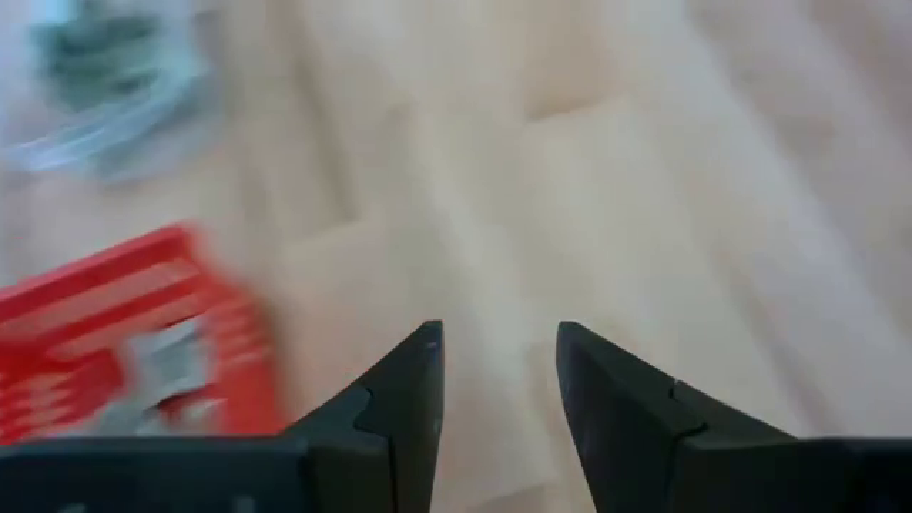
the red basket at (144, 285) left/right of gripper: Left.
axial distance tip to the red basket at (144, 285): 0.06 m.
